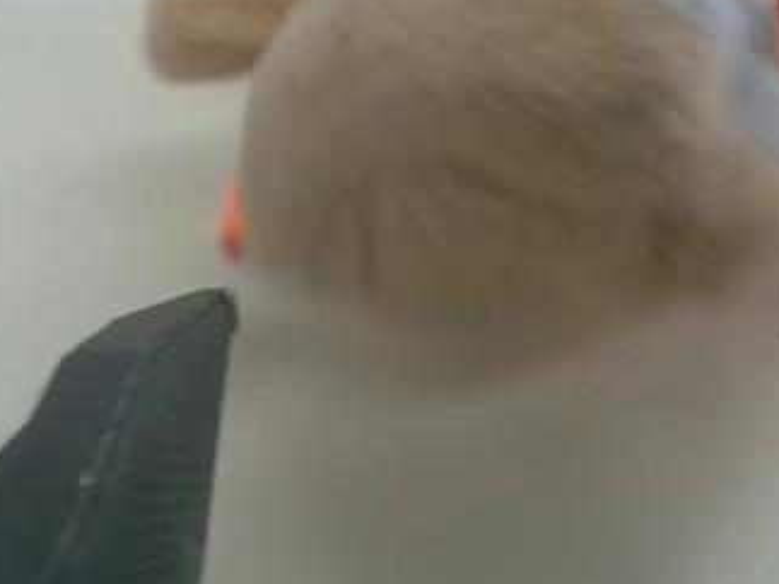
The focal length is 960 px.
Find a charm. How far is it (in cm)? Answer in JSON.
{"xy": [517, 88], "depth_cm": 10.2}
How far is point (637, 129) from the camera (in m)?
0.102
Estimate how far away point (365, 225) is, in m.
0.111
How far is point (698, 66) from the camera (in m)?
0.105
